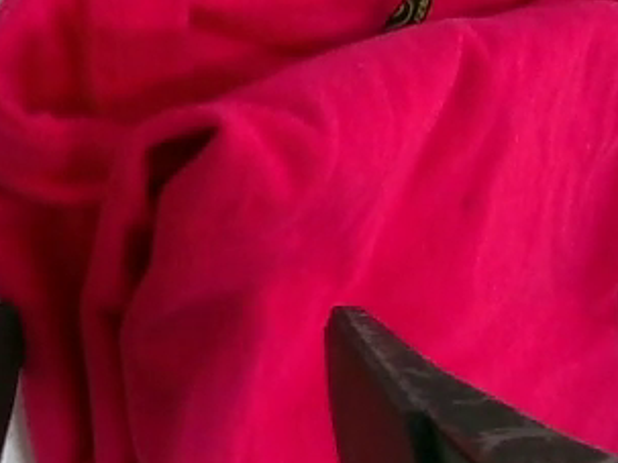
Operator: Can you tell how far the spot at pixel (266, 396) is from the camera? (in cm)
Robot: approx. 16.2 cm
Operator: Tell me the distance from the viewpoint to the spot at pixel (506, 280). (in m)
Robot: approx. 0.236 m
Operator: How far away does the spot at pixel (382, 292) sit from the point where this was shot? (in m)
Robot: approx. 0.197 m
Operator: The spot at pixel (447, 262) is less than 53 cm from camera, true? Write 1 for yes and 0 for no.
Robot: 1
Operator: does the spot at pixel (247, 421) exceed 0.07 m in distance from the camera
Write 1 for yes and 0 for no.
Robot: 1
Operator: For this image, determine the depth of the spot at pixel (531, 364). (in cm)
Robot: approx. 26.3 cm
